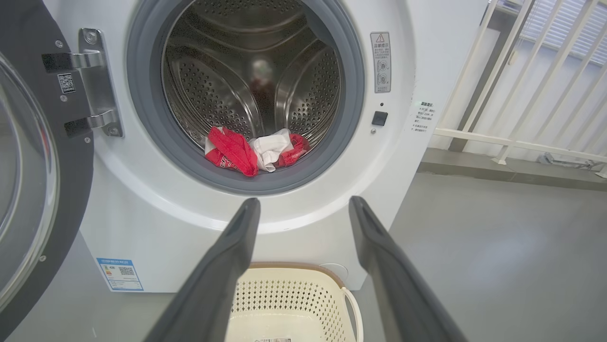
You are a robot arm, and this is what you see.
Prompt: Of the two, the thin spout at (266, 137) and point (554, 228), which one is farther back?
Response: I can't tell, because I don't see any thin spout.

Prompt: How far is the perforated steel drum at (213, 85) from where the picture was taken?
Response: Roughly 643 mm.

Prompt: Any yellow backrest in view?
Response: no

